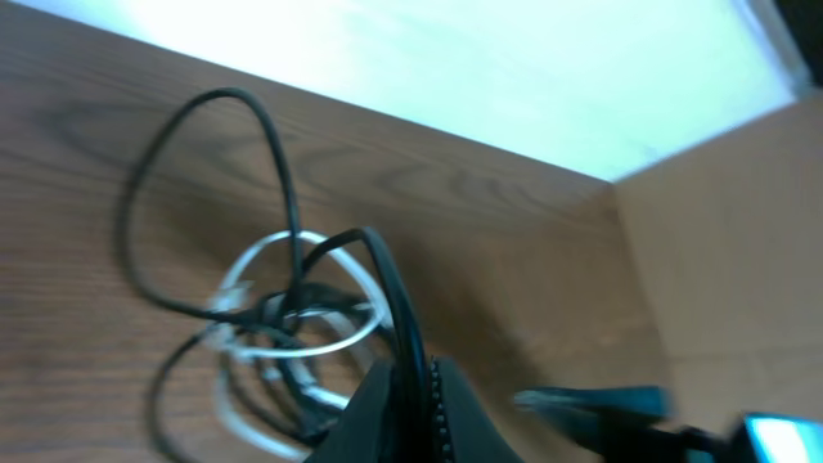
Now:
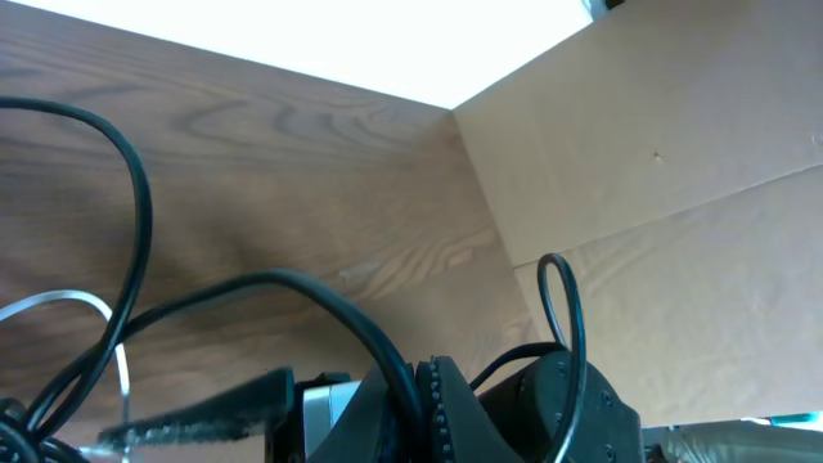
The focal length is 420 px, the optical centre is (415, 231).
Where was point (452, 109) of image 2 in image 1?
[611, 182]
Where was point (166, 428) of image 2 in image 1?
moved
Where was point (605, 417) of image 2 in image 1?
moved
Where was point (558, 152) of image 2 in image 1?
[738, 237]
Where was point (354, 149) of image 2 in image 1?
[515, 215]
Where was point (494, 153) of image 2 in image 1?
[656, 231]
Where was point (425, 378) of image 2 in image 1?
on the gripper
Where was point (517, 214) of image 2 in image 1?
[679, 299]
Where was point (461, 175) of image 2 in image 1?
[616, 250]
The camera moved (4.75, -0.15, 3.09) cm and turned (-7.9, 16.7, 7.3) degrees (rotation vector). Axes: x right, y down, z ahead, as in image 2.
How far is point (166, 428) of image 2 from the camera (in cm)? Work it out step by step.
In image 1: it moved, so can't triangulate
Estimated depth ≈ 17.1 cm
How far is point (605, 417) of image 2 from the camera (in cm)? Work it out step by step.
In image 1: it moved, so can't triangulate
Estimated depth ≈ 18.3 cm
